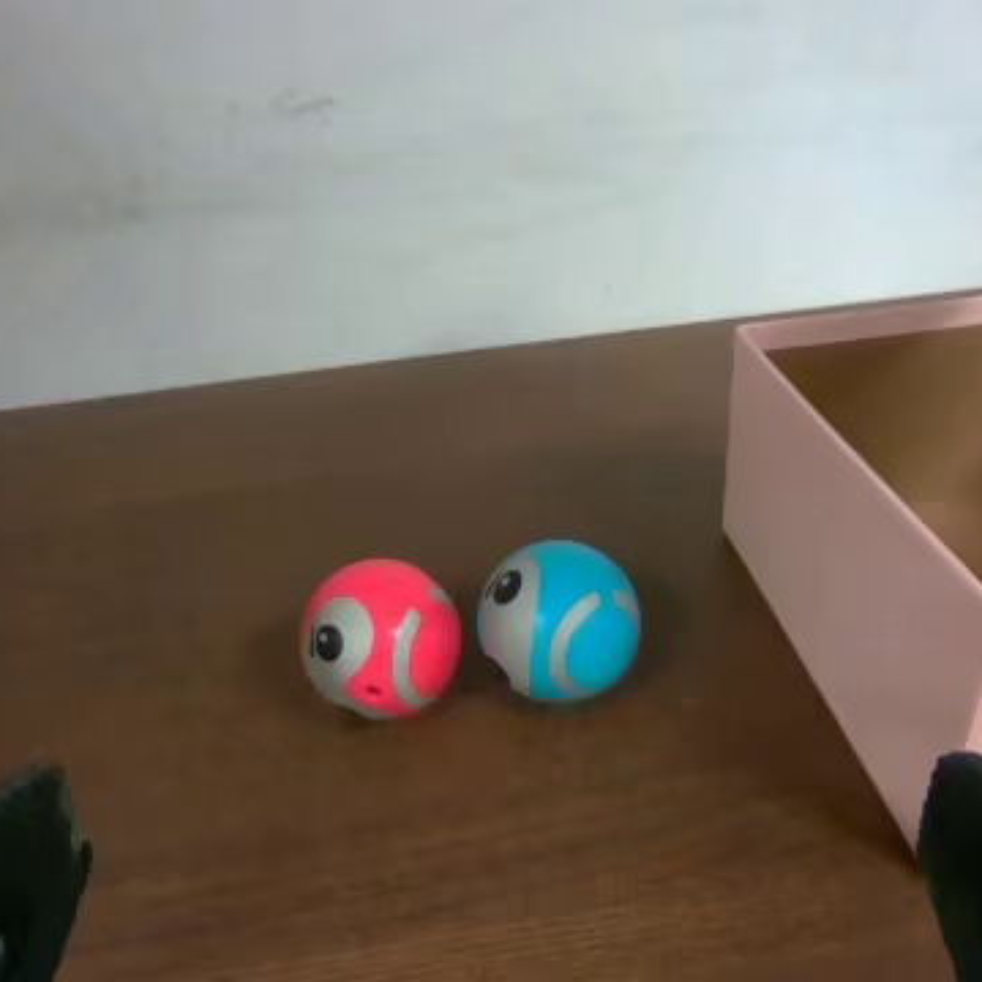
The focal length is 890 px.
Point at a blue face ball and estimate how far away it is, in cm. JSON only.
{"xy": [557, 612], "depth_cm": 30.2}
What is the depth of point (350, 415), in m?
0.56
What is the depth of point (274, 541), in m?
0.44
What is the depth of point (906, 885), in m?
0.26
